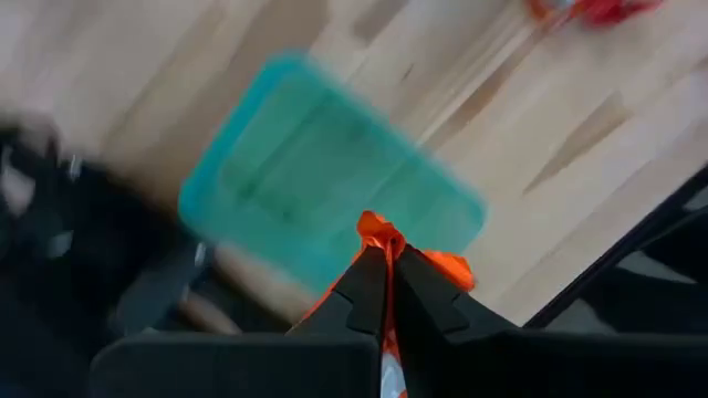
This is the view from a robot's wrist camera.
- Measure the straight-line distance from point (x=303, y=165) to the orange candy packet at (x=378, y=231). Report lengths in m. Just the number.
= 0.202
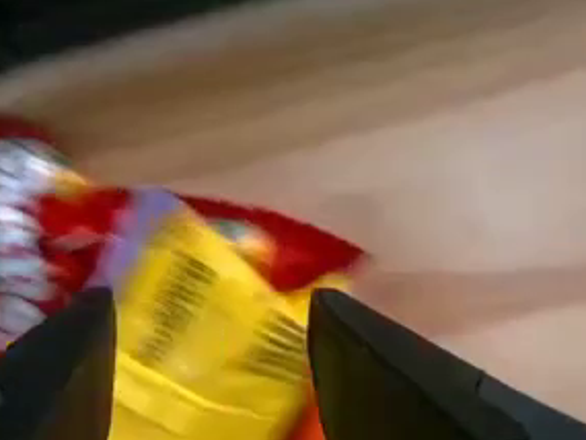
- Measure the straight-line distance from point (x=268, y=401) to the yellow packet at (x=204, y=344). Report lengths in m. Just the number.
= 0.019
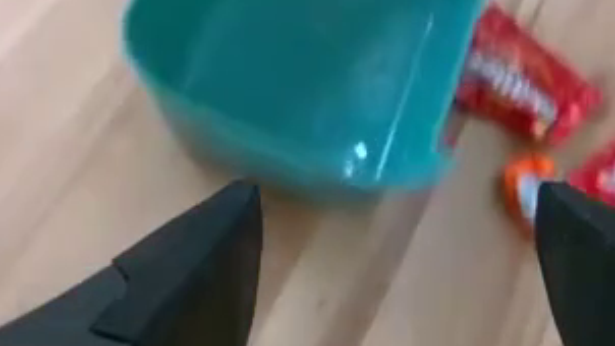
- Measure the straight-line distance from point (x=267, y=338) to point (x=436, y=106). Report lengths in m. Just the number.
= 0.130
